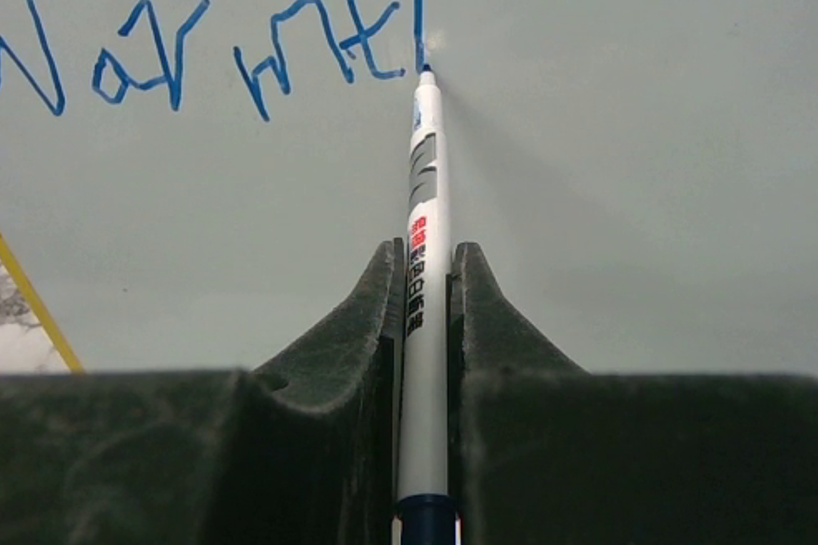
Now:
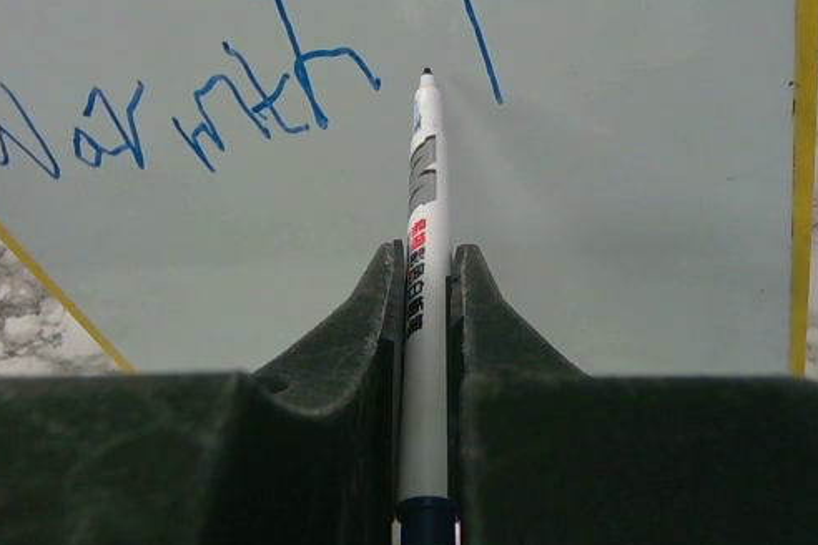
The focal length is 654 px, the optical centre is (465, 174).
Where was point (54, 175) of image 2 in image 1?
[55, 110]
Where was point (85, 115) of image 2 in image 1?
[121, 34]
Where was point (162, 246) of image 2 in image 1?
[176, 212]
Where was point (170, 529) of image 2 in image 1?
on the gripper
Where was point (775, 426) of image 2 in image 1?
on the gripper
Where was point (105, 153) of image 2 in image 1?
[132, 86]
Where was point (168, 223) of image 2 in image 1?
[193, 180]
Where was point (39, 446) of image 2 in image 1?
on the gripper
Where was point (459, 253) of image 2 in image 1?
on the gripper
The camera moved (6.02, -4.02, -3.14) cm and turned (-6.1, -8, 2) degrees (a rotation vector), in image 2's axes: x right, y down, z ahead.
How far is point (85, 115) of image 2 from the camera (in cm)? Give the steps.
In image 1: (121, 34)
Lens distortion: small
With the camera's turn undone = (121, 34) rotated by (6.1, 8, -2) degrees = (217, -20)
Disparity in y = -20 - 115 = -135 px
Pixels from centre = -20 - 174 = -194 px
Depth = (focal length * move down - pixels from centre * move ahead) / disparity = (654 * (-4.02) - (-194) * (-3.14)) / (-135) = (-2629.08 - 609.16) / (-135) = -3238.24 / (-135) = 24.0 cm
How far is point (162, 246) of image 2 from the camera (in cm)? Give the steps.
In image 1: (176, 212)
Lens distortion: small
With the camera's turn undone = (176, 212) rotated by (6.1, 8, -2) degrees = (280, 150)
Disparity in x = 280 - 162 = 118 px
Pixels from centre = 280 - 465 = -185 px
Depth = (focal length * move right - pixels from centre * move ahead) / disparity = (654 * 6.02 - (-185) * (-3.14)) / 118 = (3937.08 - 580.9) / 118 = 3356.18 / 118 = 28.4 cm
